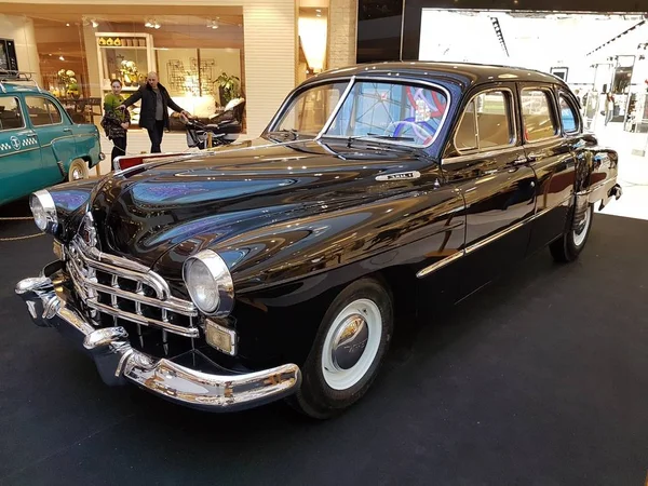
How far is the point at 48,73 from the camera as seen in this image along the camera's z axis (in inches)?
465

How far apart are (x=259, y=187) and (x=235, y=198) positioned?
0.14 meters

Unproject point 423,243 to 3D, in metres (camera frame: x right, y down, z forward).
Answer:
(0.51, 0.00, 2.60)

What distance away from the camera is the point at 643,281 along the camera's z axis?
14.2ft

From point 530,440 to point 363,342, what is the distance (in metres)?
0.88

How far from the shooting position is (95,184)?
302 centimetres

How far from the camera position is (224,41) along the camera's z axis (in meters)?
10.7

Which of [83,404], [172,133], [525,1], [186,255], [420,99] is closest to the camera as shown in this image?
[186,255]

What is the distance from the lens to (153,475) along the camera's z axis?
2.08m

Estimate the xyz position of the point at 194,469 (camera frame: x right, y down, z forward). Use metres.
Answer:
(-0.54, 0.94, 2.13)

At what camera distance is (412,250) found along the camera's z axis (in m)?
2.53

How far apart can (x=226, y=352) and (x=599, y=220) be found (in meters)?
5.95

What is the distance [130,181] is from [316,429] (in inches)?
60.1

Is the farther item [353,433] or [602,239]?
[602,239]

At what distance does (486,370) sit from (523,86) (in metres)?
2.00

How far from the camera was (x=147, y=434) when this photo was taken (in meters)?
2.34

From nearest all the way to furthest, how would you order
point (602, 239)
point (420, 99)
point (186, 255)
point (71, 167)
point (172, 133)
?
point (186, 255) → point (420, 99) → point (602, 239) → point (71, 167) → point (172, 133)

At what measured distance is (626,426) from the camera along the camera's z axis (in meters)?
2.46

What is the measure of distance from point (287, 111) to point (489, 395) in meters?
2.43

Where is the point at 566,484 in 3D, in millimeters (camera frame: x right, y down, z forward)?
(990, 986, 2084)

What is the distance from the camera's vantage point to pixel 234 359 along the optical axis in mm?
2004

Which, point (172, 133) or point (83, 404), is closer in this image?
point (83, 404)

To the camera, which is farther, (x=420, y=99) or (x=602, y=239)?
(x=602, y=239)
